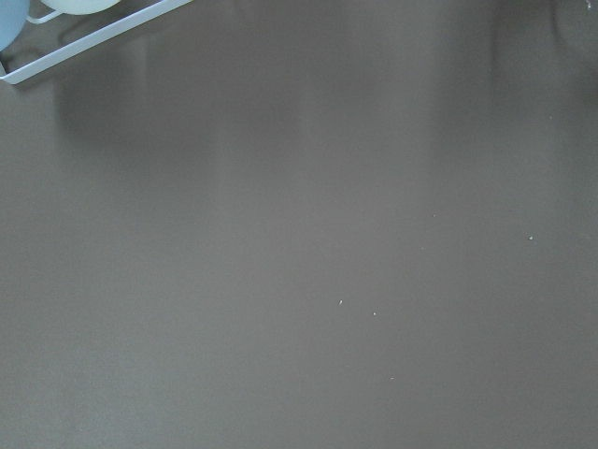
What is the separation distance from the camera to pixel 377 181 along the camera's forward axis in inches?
12.84

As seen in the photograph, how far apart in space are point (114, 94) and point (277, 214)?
0.150m

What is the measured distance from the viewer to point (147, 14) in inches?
12.49

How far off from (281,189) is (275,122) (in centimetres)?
5.0

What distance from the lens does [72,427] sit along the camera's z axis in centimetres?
33.6

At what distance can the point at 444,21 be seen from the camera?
1.051 ft

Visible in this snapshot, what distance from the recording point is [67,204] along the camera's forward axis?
0.328m

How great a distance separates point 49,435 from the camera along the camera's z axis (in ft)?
1.103

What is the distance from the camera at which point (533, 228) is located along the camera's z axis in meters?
0.327

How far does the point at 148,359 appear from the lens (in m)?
0.333

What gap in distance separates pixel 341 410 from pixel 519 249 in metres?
0.182

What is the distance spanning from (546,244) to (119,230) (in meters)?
0.323

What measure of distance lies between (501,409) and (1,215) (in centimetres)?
41.0

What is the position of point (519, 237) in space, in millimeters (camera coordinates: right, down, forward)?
(166, 8, 328)

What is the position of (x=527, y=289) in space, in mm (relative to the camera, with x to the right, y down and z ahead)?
(173, 47, 330)

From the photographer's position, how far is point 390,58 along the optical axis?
0.322m

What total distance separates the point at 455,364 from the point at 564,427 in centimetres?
9.9

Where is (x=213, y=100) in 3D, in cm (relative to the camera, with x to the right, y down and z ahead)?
(-6.4, -9.4, 32.4)
